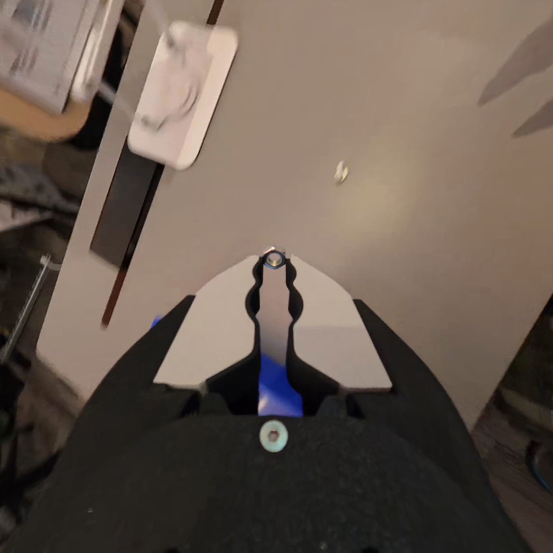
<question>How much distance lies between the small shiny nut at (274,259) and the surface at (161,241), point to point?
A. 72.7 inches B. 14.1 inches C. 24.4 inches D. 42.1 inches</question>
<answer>B</answer>
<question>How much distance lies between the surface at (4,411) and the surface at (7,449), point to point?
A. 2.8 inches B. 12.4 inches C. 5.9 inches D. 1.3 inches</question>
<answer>B</answer>
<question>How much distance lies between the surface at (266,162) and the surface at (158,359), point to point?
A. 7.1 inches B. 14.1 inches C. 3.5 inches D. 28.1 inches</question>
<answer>B</answer>
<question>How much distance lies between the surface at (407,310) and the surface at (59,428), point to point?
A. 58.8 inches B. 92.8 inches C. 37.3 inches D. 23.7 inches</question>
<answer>B</answer>
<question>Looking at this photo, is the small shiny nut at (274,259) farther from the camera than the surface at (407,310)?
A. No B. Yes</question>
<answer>A</answer>
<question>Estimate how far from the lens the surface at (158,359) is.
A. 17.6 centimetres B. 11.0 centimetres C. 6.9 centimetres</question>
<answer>C</answer>
